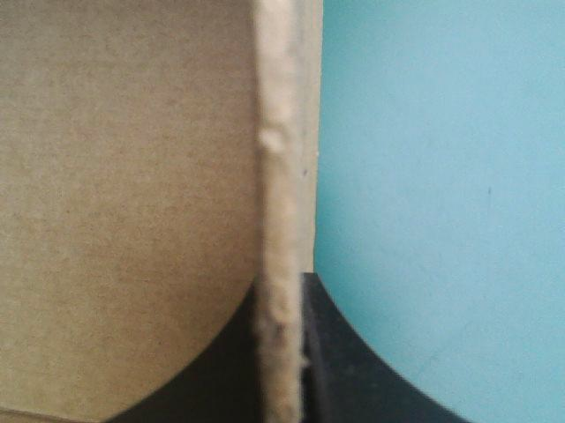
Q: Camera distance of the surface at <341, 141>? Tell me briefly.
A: The surface at <341, 141> is at a depth of 29.8 centimetres.
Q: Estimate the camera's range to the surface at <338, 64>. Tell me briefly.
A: The scene depth at the surface at <338, 64> is 29.8 centimetres.
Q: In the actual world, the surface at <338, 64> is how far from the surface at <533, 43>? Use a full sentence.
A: The distance separating the surface at <338, 64> and the surface at <533, 43> is roughly 12.3 centimetres.
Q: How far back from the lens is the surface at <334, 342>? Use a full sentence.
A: The surface at <334, 342> lies at roughly 8.5 centimetres from the camera.
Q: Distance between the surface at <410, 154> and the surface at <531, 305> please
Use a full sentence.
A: The real-world distance between the surface at <410, 154> and the surface at <531, 305> is approximately 12.0 centimetres.
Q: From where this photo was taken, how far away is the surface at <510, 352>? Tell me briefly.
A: The scene depth at the surface at <510, 352> is 27.6 centimetres.
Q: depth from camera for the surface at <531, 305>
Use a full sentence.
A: From where the picture was taken, the surface at <531, 305> is about 27.6 centimetres away.
